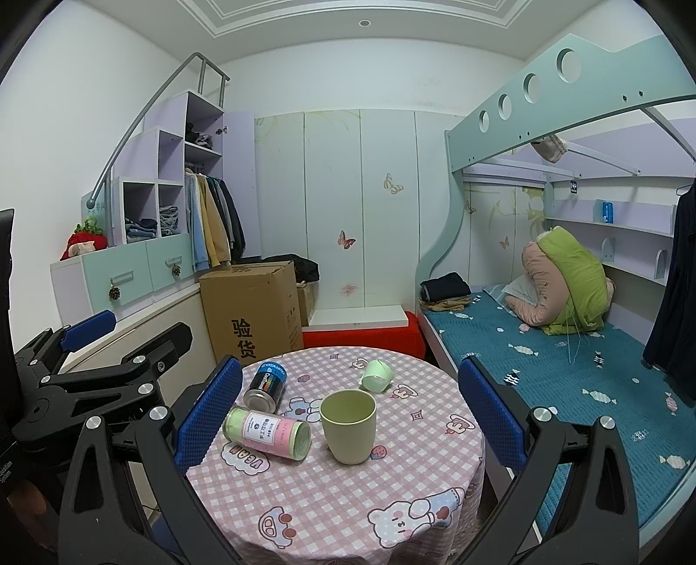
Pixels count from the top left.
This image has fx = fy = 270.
distance from camera to point (324,296)? Round it. Use a full sentence. Answer: Looking through the camera, point (324,296) is about 7 ft away.
Say the depth of point (501,85). Round it. Use a full sentence. Answer: From the lens, point (501,85) is about 5 ft away.
How far from the camera would you say point (202,230) is? Round it. Use a full sentence. Answer: The depth of point (202,230) is 4 ft.
Please compare point (269,322) and point (351,137) and say which is nearer to the camera. Use a full sentence. Answer: When point (269,322) and point (351,137) are compared by distance to the camera, the closer is point (269,322).
Point (249,230) is how far from the camera? Round it. Use a full sentence. Answer: The distance from the camera to point (249,230) comes out to 6 ft.
Say the depth of point (363,94). Round it. Use a full sentence. Answer: Relative to the camera, point (363,94) sits at a depth of 5 ft.
Tell me the distance between point (501,85) and point (269,322). Round it. Use a full sentence. Answer: The vector from point (501,85) to point (269,322) has a length of 8 ft.
Using depth, how far is point (363,94) from point (202,230)? Round it. Use a full sentence. Answer: The real-world distance between point (363,94) and point (202,230) is approximately 5 ft.
